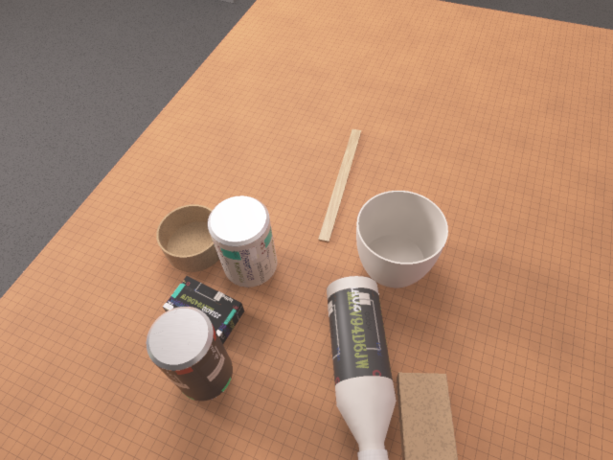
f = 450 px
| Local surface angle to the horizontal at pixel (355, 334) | 9 deg |
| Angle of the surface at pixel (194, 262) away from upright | 1 deg |
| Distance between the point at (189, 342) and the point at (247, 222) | 6.2 in |
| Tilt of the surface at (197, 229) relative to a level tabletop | 0 deg |
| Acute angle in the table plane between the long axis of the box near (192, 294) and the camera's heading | 59 deg |
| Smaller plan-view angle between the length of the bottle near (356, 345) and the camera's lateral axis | 87 deg |
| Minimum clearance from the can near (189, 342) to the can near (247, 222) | 3.4 in |
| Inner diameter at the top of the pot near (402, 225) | 4.2 in |
